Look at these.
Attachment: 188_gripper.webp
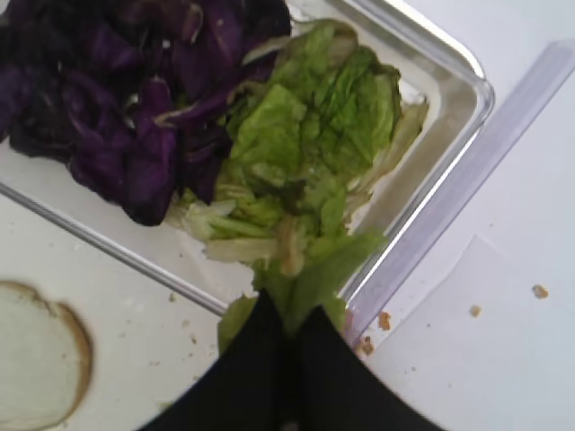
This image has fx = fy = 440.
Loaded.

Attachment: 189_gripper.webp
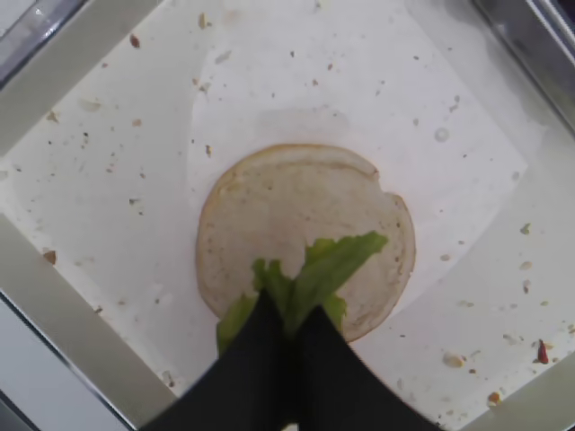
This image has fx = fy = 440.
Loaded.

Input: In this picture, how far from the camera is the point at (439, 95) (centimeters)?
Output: 18.5
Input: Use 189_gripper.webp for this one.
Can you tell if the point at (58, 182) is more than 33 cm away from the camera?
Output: No.
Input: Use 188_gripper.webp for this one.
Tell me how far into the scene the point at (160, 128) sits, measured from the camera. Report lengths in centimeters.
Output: 19.5
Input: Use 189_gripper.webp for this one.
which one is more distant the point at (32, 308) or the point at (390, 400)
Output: point at (32, 308)
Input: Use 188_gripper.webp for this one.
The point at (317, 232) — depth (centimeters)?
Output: 20.4
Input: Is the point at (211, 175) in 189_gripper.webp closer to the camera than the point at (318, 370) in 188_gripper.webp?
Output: No.
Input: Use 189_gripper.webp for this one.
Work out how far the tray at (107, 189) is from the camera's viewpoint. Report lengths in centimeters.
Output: 19.6
